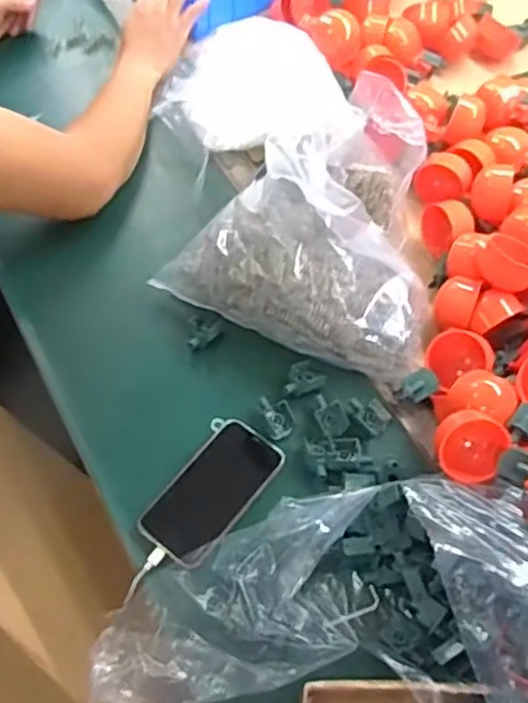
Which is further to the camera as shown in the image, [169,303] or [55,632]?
[169,303]

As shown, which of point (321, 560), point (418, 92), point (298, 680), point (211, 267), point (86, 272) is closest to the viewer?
point (298, 680)

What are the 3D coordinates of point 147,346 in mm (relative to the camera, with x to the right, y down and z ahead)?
(-128, -4, 779)

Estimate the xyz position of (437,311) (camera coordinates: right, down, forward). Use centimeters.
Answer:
(18.6, -4.1, 77.3)

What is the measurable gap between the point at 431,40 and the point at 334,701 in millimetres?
834

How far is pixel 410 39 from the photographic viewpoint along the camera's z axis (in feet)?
3.21

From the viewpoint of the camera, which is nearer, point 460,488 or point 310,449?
point 460,488

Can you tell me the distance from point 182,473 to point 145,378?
0.12 meters

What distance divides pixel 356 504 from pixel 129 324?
33.4 centimetres

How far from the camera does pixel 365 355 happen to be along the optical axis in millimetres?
733

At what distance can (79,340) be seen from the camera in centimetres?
79.1

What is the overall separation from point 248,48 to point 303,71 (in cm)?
8.8

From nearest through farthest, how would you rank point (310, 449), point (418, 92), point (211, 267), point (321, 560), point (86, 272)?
point (321, 560), point (310, 449), point (211, 267), point (86, 272), point (418, 92)

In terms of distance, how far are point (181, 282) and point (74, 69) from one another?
40.9 cm

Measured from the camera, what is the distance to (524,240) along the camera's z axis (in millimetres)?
779

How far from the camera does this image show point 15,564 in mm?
740

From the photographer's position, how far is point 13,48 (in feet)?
3.19

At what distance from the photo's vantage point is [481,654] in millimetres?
523

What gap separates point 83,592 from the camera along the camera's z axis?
72.6 cm

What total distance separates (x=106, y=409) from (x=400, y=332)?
12.32 inches

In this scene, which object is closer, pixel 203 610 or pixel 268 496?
pixel 203 610

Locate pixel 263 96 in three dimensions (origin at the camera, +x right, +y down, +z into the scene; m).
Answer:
(-0.002, -0.316, 0.919)

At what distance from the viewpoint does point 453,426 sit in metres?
0.64
